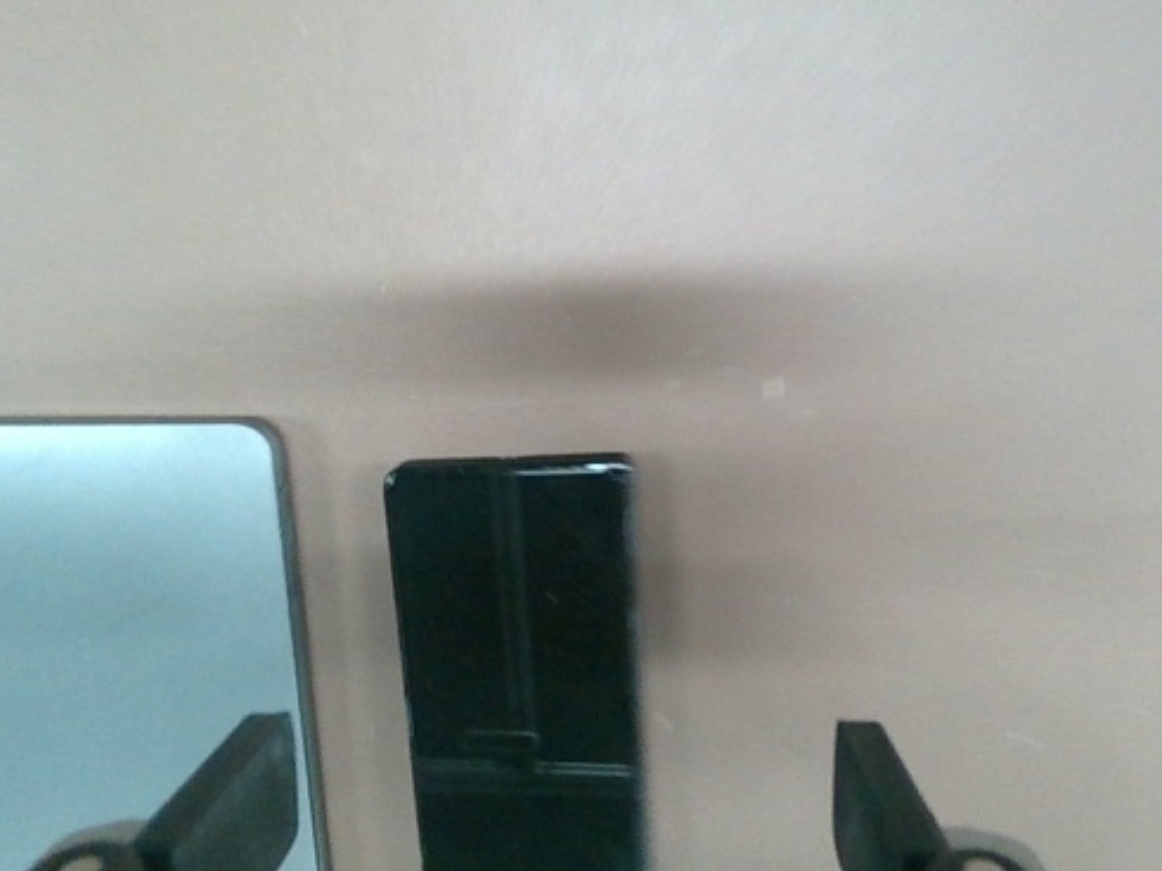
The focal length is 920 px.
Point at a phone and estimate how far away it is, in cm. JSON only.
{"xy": [521, 689], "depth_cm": 27.6}
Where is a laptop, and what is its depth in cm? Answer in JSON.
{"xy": [86, 663], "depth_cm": 28.0}
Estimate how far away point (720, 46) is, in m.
0.244
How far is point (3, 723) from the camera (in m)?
0.285
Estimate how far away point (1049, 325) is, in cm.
25.6
